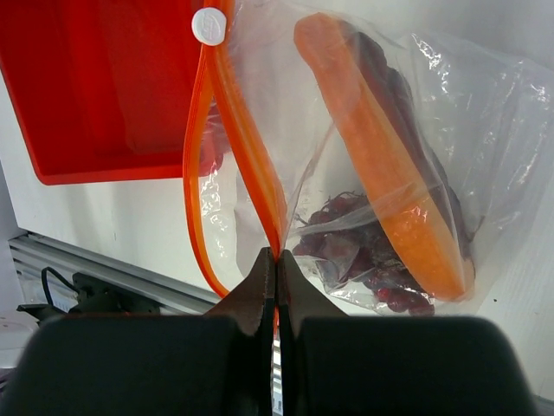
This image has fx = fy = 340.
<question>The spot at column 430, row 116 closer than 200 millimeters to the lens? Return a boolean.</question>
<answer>False</answer>
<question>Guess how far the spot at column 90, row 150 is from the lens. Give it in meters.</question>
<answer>0.476 meters.</answer>
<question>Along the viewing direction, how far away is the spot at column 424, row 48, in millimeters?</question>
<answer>270 millimeters.</answer>
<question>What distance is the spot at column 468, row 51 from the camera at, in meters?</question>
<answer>0.258 meters.</answer>
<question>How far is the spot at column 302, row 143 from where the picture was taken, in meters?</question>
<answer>0.330 meters.</answer>
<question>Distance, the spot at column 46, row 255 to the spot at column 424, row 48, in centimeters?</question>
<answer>70.4 centimeters.</answer>
